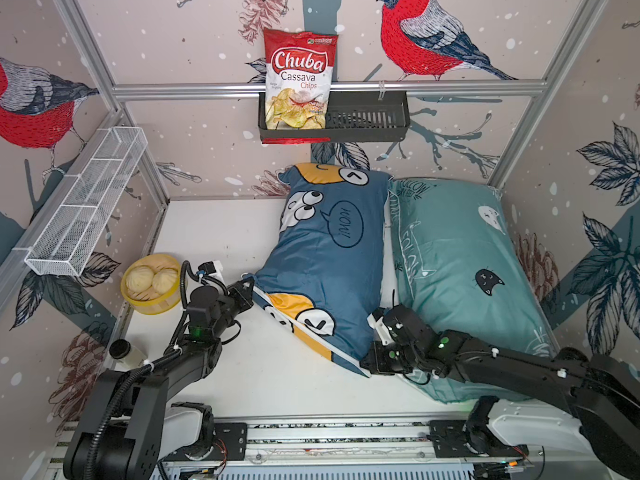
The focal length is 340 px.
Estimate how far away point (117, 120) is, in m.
0.955
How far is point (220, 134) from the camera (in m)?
1.089
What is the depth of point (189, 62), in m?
0.915
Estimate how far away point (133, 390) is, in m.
0.475
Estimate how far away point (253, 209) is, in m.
1.269
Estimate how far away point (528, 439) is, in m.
0.578
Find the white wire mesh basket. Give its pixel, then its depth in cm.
(66, 247), 71.0 cm
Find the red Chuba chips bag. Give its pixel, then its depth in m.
(300, 65), 0.845 m
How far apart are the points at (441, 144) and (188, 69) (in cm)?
80.8
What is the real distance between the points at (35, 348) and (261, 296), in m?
0.478
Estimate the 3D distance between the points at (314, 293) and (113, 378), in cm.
47.7
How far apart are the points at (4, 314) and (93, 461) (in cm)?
37.2
